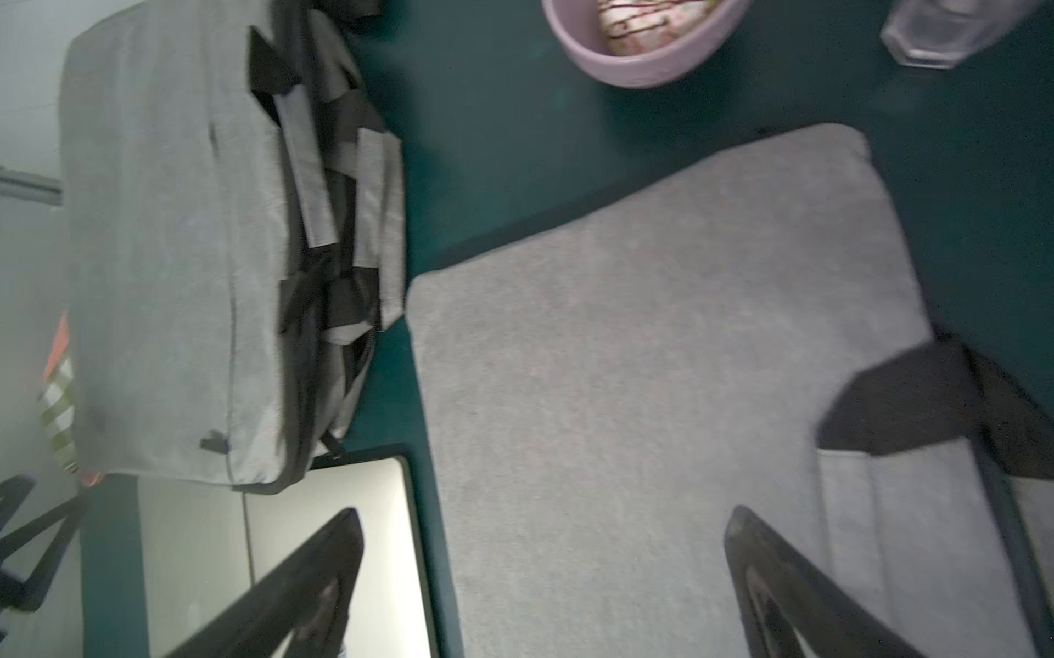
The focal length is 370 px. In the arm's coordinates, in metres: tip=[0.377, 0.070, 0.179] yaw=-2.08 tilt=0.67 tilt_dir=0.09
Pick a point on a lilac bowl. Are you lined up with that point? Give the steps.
Lilac bowl: pixel (649, 69)
Going straight down, the gripper lands at: (628, 431)
Error right in the image ≈ 0.019 m
Error up in the image ≈ 0.188 m
Image right, in the arm's axes = (cos(yaw), sin(yaw)) = (cos(-2.08), sin(-2.08)) = (-0.487, -0.873)
Image up, in the arm's axes = (-sin(yaw), cos(yaw)) = (0.873, -0.487)
Move = error right * image right + error up * image up = 0.019 * (-0.487, -0.873) + 0.188 * (0.873, -0.487) = (0.155, -0.108) m
New position = tip + move = (0.377, 0.070) + (0.155, -0.108) = (0.532, -0.038) m
Distance to move = sqrt(0.155^2 + (-0.108)^2) = 0.189 m
Lined up (within 0.02 m)? 0.189 >= 0.02, so no
